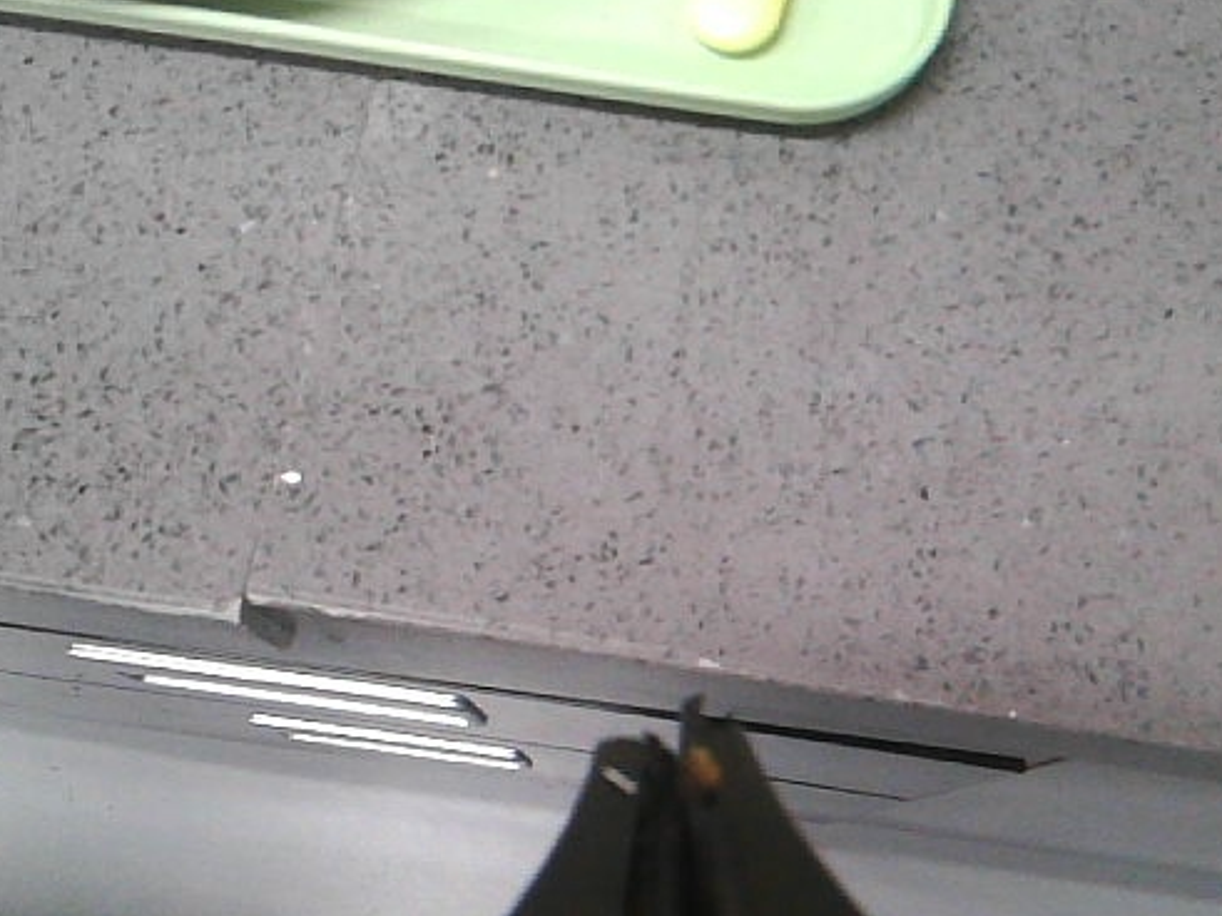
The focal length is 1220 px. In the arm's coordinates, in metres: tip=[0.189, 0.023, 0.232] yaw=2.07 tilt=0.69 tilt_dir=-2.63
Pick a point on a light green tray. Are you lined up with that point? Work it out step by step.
Light green tray: pixel (528, 6)
Going straight down, the gripper lands at: (688, 875)
Gap right in the picture: about -0.032 m
Gap up in the picture: about 0.198 m
Picture right, in the arm's axes = (cos(yaw), sin(yaw)) = (cos(2.07), sin(2.07)) = (-0.479, 0.878)
Picture up, in the arm's axes = (-sin(yaw), cos(yaw)) = (-0.878, -0.479)
Move = gap right * picture right + gap up * picture up = -0.032 * (-0.479, 0.878) + 0.198 * (-0.878, -0.479) = (-0.159, -0.123) m
Target = tip + move = (0.189, 0.023) + (-0.159, -0.123) = (0.030, -0.100) m
Length of the move = sqrt((-0.159)^2 + (-0.123)^2) = 0.201 m
Lined up (within 0.02 m)? 0.201 >= 0.02, so no
